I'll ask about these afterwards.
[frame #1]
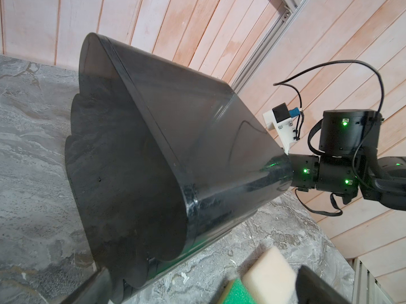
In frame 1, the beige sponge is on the right.
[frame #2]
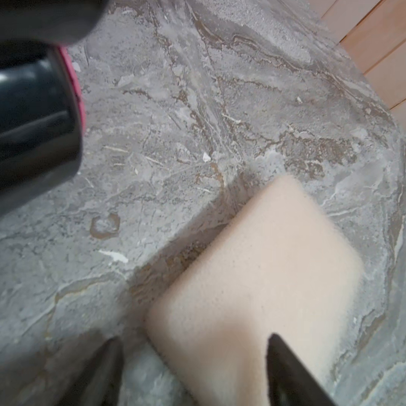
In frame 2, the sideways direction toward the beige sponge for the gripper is right.
